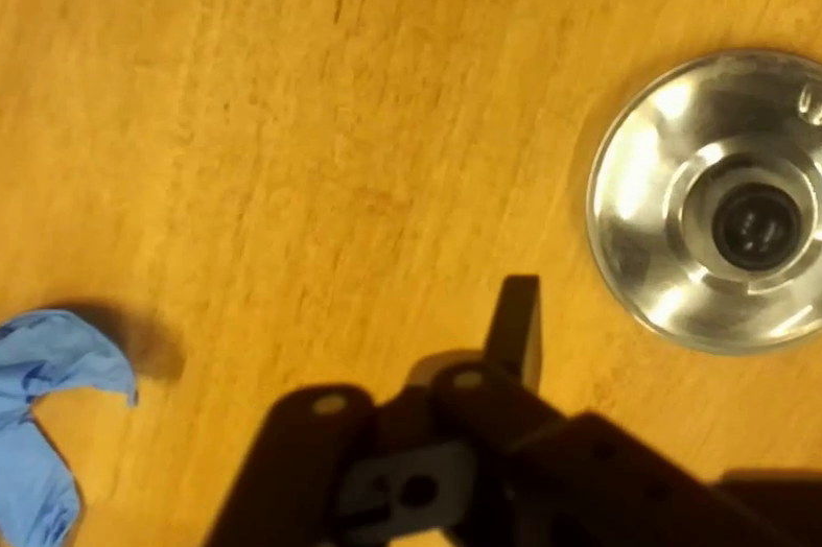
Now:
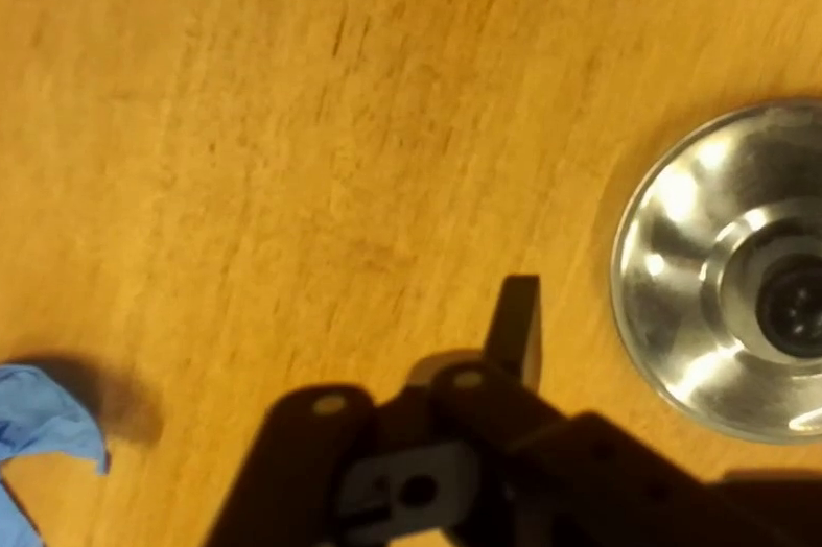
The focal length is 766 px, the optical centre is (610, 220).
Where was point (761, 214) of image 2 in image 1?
[716, 149]
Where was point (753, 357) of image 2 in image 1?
[714, 278]
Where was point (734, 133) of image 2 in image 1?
[691, 80]
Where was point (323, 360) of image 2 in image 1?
[330, 297]
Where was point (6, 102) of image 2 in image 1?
[36, 69]
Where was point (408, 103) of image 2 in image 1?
[403, 62]
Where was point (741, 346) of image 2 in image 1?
[703, 269]
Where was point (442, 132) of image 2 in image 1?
[434, 87]
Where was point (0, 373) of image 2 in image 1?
[33, 318]
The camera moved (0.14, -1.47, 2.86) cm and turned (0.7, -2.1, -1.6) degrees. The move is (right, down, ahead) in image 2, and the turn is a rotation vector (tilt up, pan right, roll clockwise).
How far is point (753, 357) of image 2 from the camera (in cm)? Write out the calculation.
Same point in image 1: (714, 278)
Lens distortion: small
Without the rotation = (714, 278) rotated by (-0.7, 2.1, 1.6) degrees = (741, 291)
Disparity in y = 291 − 357 = -66 px
Pixels from centre = 291 − 220 = 71 px
Depth = (focal length × move down − pixels from centre × move ahead) / disparity = (766 × (-1.47) − 71 × 2.86) / (-66) = (-1126.02 − 203.06) / (-66) = -1329.08 / (-66) = 20.1 cm
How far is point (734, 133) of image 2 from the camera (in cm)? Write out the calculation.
Same point in image 1: (691, 80)
Lens distortion: small
Without the rotation = (691, 80) rotated by (-0.7, 2.1, 1.6) degrees = (723, 92)
Disparity in y = 92 − 133 = -41 px
Pixels from centre = 92 − 220 = -128 px
Depth = (focal length × move down − pixels from centre × move ahead) / disparity = (766 × (-1.47) − (-128) × 2.86) / (-41) = (-1126.02 − (-366.08)) / (-41) = -759.94 / (-41) = 18.5 cm
